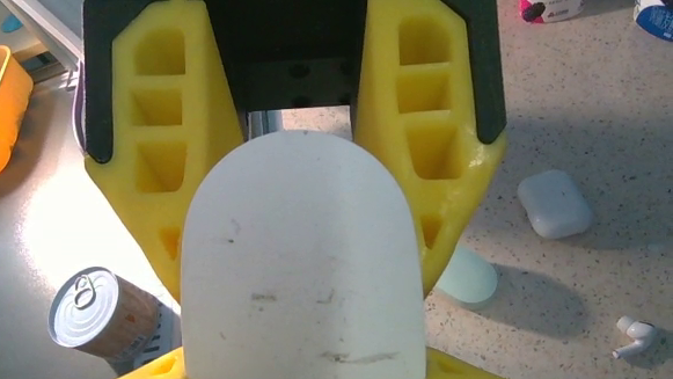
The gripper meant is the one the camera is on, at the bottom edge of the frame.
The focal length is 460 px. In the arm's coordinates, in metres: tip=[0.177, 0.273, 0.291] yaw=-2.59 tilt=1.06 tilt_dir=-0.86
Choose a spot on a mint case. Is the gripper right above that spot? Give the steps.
Mint case: pixel (470, 277)
Where the gripper would land: (310, 374)
Error right in the image ≈ 0.057 m
Error up in the image ≈ 0.123 m
Image right, in the arm's axes = (cos(yaw), sin(yaw)) = (cos(-2.59), sin(-2.59)) = (-0.852, -0.524)
Image up, in the arm's axes = (-sin(yaw), cos(yaw)) = (0.524, -0.852)
Move = error right × image right + error up × image up = 0.057 × (-0.852, -0.524) + 0.123 × (0.524, -0.852) = (0.016, -0.135) m
Goal = tip + move = (0.177, 0.273) + (0.016, -0.135) = (0.193, 0.138) m
Distance to move = √(0.016² + (-0.135)²) = 0.136 m
Lined up (within 0.02 m)? 0.136 ≥ 0.02, so no
